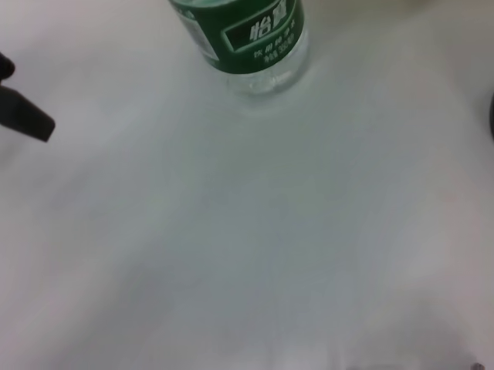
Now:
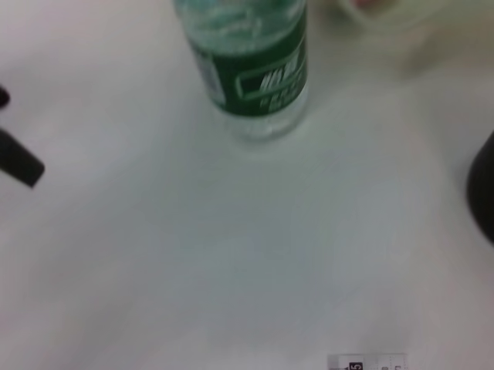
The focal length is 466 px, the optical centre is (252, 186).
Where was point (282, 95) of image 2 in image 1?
[276, 44]
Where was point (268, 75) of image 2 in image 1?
[256, 24]
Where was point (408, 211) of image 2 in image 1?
[426, 154]
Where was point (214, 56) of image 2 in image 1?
[193, 11]
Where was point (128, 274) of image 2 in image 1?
[143, 246]
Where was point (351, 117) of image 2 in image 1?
[358, 60]
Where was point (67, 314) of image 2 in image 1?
[89, 290]
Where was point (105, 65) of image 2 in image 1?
[102, 38]
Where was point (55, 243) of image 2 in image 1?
[72, 221]
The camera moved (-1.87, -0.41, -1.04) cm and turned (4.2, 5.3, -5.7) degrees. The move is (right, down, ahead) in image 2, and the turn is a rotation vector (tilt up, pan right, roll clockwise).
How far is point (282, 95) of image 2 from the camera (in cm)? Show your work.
Match in image 1: (276, 44)
Lens distortion: small
With the camera's turn undone = (276, 44) rotated by (-4.2, -5.3, 5.7) degrees = (245, 82)
Shift in x = 245 - 282 = -37 px
Pixels from centre = 245 - 252 = -7 px
Depth = (focal length · move right - pixels from centre · move ahead) / shift = (466 · (-1.87) - (-7) · (-1.04)) / (-37) = (-871.42 - 7.28) / (-37) = -878.7 / (-37) = 23.7 cm
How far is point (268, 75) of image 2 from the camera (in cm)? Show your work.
Match in image 1: (256, 24)
Lens distortion: small
With the camera's turn undone = (256, 24) rotated by (-4.2, -5.3, 5.7) degrees = (227, 60)
Shift in x = 227 - 268 = -41 px
Pixels from centre = 227 - 252 = -25 px
Depth = (focal length · move right - pixels from centre · move ahead) / shift = (466 · (-1.87) - (-25) · (-1.04)) / (-41) = (-871.42 - 26) / (-41) = -897.42 / (-41) = 21.9 cm
